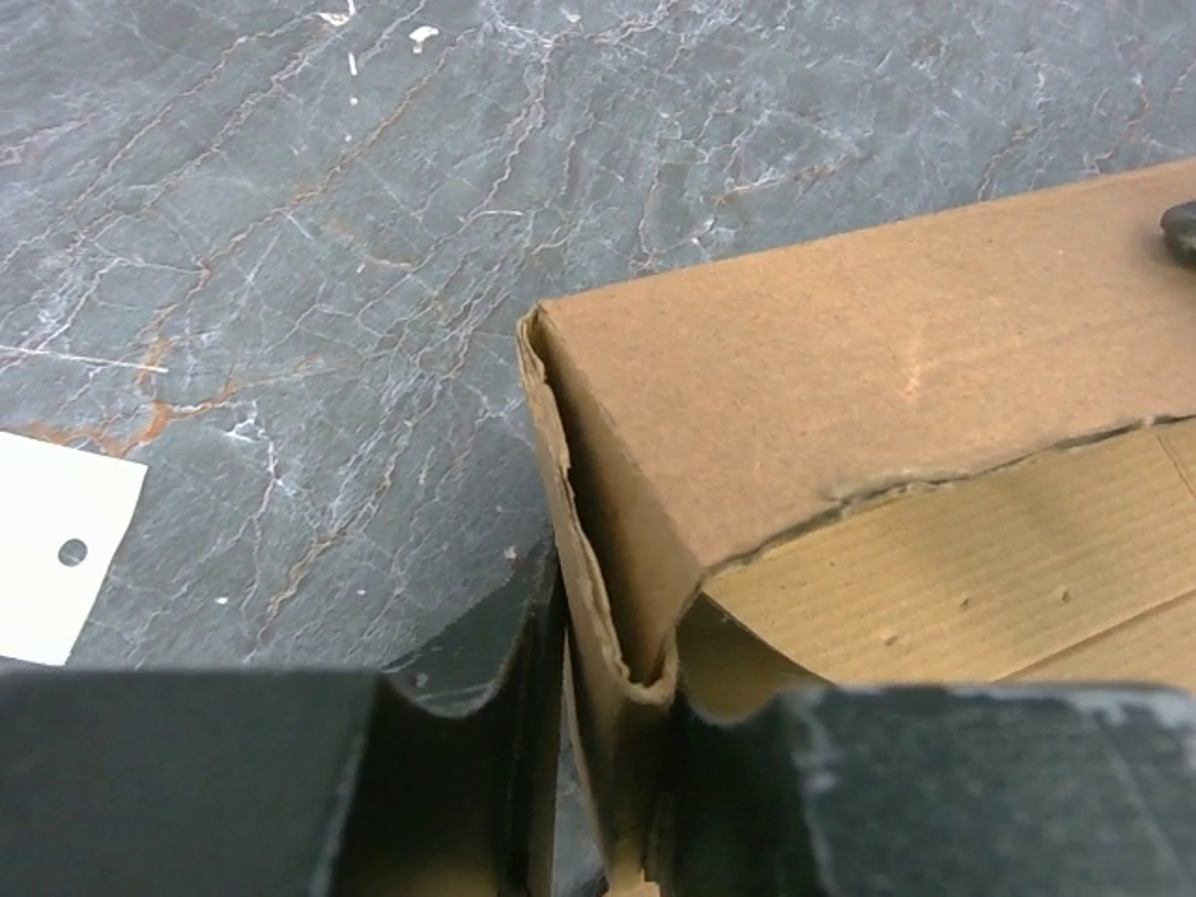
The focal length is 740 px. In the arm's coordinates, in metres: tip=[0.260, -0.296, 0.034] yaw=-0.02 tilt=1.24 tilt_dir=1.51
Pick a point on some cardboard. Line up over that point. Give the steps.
Cardboard: at (890, 453)
Spot straight below the gripper: (598, 545)
Gap right in the image ≈ 0.024 m
Gap up in the image ≈ -0.008 m, after correcting for the viewing angle (in raw pixels, the point is above the landing spot)
Image right, in the arm's axes = (cos(yaw), sin(yaw)) = (cos(-0.02), sin(-0.02)) = (1.000, -0.020)
Image up, in the arm's axes = (-sin(yaw), cos(yaw)) = (0.020, 1.000)
Move = gap right × image right + gap up × image up = 0.024 × (1.000, -0.020) + (-0.008) × (0.020, 1.000) = (0.024, -0.008) m
Goal = tip + move = (0.260, -0.296) + (0.024, -0.008) = (0.284, -0.304) m
Length of the move = √(0.024² + (-0.008)²) = 0.025 m
Lined up before moving (within 0.02 m)? 0.025 ≥ 0.02, so no
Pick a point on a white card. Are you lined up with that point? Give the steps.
White card: at (68, 499)
Spot straight below the gripper: (598, 545)
Gap right in the image ≈ -0.115 m
Gap up in the image ≈ 0.013 m
Image right, in the arm's axes = (cos(yaw), sin(yaw)) = (cos(-0.02), sin(-0.02)) = (1.000, -0.020)
Image up, in the arm's axes = (-sin(yaw), cos(yaw)) = (0.020, 1.000)
Move = gap right × image right + gap up × image up = -0.115 × (1.000, -0.020) + 0.013 × (0.020, 1.000) = (-0.115, 0.015) m
Goal = tip + move = (0.260, -0.296) + (-0.115, 0.015) = (0.145, -0.281) m
Length of the move = √((-0.115)² + 0.015²) = 0.116 m
Lined up (within 0.02 m)? 0.116 ≥ 0.02, so no
